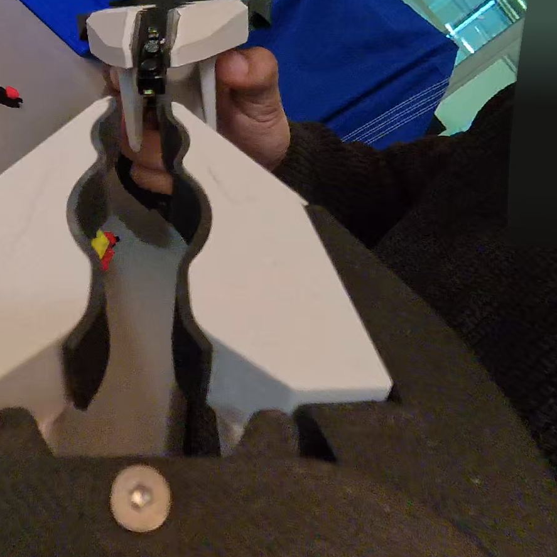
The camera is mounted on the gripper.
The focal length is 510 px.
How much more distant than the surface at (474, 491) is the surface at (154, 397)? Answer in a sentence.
The gap is 192mm.
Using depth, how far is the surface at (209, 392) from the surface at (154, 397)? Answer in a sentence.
That's roughly 193mm.
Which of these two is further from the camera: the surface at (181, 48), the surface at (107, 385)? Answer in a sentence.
The surface at (107, 385) sits farther back.
